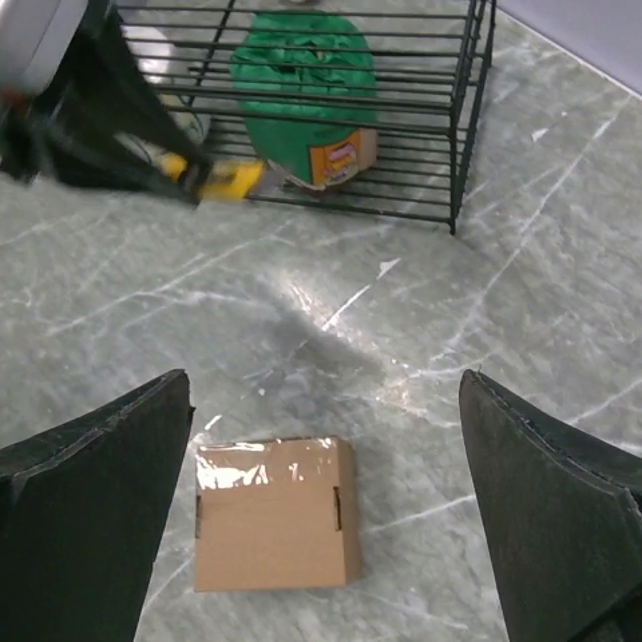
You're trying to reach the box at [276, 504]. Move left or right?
left
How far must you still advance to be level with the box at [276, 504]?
approximately 5.7 centimetres
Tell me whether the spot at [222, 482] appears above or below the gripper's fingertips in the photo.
below
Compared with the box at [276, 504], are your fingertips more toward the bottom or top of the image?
top
